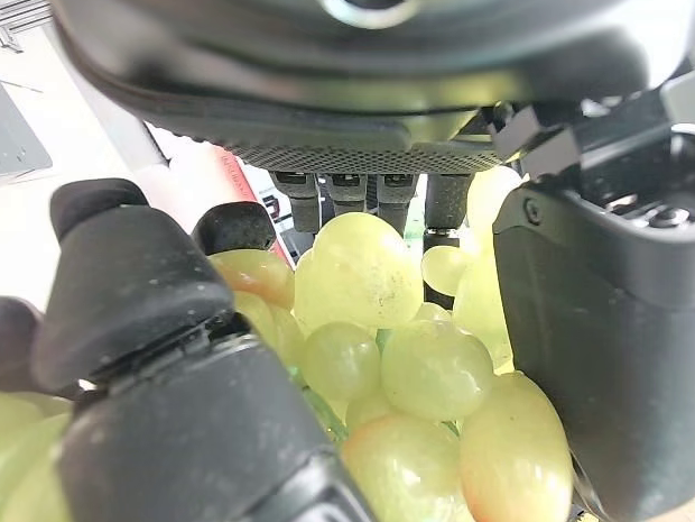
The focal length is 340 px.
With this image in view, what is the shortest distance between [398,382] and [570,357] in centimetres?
3.7

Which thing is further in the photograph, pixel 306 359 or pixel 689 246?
pixel 306 359

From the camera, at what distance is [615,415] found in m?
0.06

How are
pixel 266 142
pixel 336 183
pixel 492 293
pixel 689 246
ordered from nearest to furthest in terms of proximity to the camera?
1. pixel 689 246
2. pixel 266 142
3. pixel 492 293
4. pixel 336 183

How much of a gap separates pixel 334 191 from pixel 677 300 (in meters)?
0.10

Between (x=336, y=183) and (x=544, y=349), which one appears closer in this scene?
(x=544, y=349)

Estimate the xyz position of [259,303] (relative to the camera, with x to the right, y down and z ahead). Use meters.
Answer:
(-0.023, 0.011, 0.093)

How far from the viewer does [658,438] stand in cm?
5.7

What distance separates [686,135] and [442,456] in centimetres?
7.2

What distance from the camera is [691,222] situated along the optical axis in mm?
49

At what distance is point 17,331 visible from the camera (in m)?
0.07

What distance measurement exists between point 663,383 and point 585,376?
0.01 meters

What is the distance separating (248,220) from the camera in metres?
0.11

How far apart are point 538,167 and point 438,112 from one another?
0.02m

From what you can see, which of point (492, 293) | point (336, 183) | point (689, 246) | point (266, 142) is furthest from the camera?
point (336, 183)

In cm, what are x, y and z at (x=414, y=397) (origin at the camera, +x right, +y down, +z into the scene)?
(1.6, 3.2, 7.9)

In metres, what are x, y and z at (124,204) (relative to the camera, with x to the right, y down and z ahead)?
(-0.048, -0.012, 0.077)

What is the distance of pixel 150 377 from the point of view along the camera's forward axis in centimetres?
5.5

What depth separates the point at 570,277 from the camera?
0.191 feet

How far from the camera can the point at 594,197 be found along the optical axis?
0.05m

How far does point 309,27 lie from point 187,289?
4.2 centimetres

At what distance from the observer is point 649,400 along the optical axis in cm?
5.5
